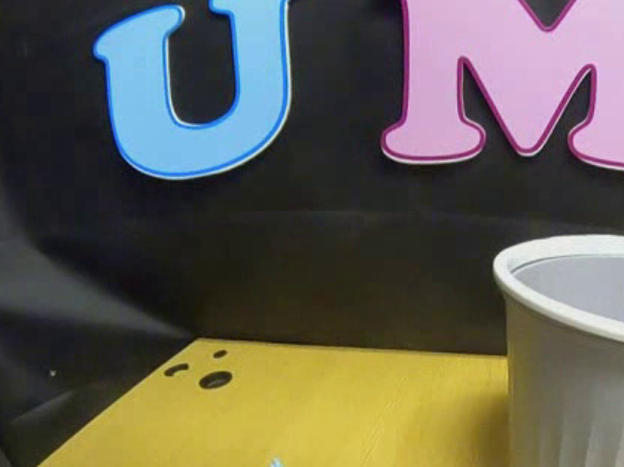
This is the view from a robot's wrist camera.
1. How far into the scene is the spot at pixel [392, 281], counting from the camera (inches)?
That's 22.9in.
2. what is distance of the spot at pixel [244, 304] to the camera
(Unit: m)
About 0.697m.
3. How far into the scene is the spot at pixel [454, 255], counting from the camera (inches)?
Maybe 21.0in.
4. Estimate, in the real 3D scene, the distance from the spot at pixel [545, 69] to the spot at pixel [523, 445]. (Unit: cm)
My estimate is 40.0cm.
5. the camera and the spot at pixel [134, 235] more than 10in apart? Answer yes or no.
yes
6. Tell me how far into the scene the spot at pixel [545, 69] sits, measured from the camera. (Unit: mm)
Approximately 418mm.
